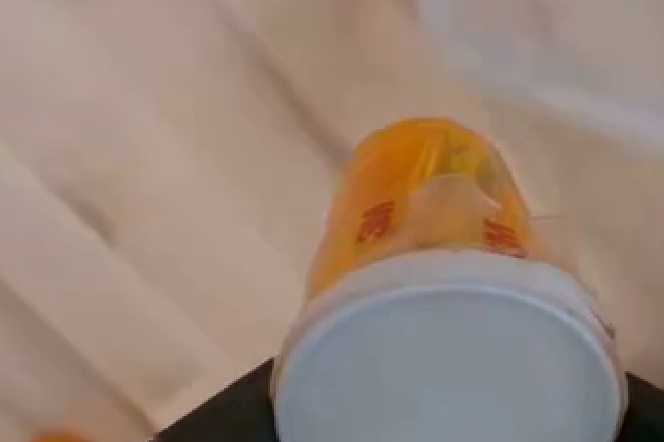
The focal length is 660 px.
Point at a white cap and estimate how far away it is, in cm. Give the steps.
Pixel: (451, 394)
Edges: (275, 391), (624, 391)
Apparent size = 624 − 275 = 349 px
Physical size ≈ 4.6 cm
Depth = focal length × physical size / apparent size = 660 × 4.6 / 349 = 8.7 cm
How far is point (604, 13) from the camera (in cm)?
22.8
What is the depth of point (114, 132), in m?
0.241
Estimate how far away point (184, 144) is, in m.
0.243
